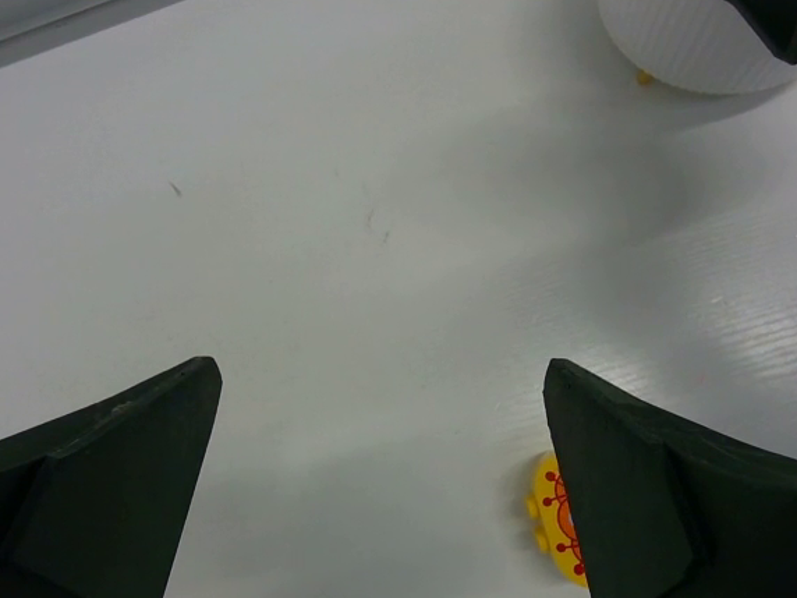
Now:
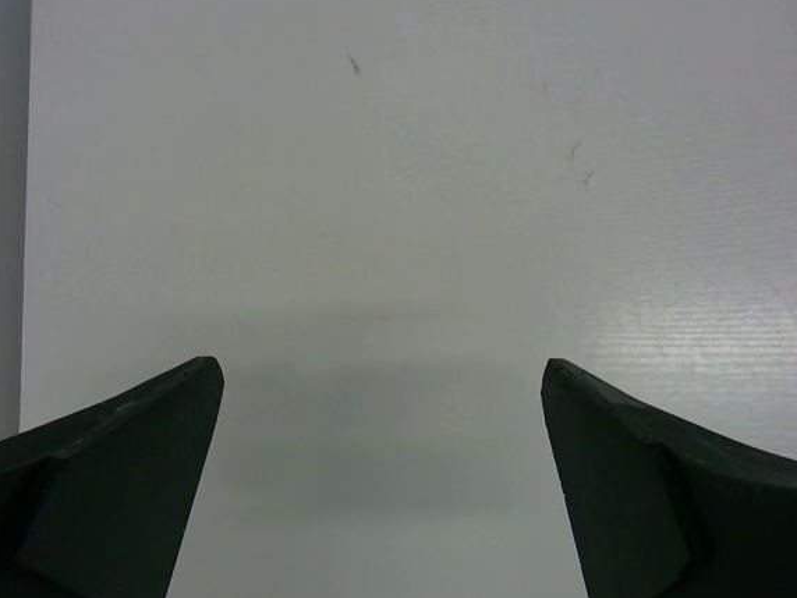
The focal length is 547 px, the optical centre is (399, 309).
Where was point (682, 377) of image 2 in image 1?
[502, 380]
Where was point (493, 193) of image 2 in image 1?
[311, 266]
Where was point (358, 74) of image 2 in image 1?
[179, 195]
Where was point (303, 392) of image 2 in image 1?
hidden
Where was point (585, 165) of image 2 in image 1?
[381, 226]
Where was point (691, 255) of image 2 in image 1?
[482, 278]
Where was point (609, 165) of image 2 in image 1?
[400, 221]
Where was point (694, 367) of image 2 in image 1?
[510, 369]
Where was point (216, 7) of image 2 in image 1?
[46, 166]
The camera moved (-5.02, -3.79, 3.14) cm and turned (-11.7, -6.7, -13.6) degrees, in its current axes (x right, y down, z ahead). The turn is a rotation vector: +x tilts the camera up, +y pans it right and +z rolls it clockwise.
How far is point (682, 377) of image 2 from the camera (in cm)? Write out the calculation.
In image 1: (502, 380)
Lens distortion: small
With the camera's turn undone = (502, 380) rotated by (11.7, 6.7, 13.6) degrees = (561, 299)
Shift in x = 561 - 682 = -121 px
Pixels from centre = 561 - 399 = 162 px
Depth = (focal length × move right - pixels from centre × move ahead) / shift = (547 × (-5.02) - 162 × 3.14) / (-121) = (-2745.94 - 508.68) / (-121) = -3254.62 / (-121) = 26.9 cm
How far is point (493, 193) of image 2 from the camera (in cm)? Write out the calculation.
In image 1: (311, 266)
Lens distortion: small
With the camera's turn undone = (311, 266) rotated by (11.7, 6.7, 13.6) degrees = (399, 139)
Shift in x = 399 - 493 = -94 px
Pixels from centre = 399 - 399 = 0 px
Depth = (focal length × move right - pixels from centre × move ahead) / shift = (547 × (-5.02) - 0 × 3.14) / (-94) = (-2745.94 - 0) / (-94) = -2745.94 / (-94) = 29.2 cm
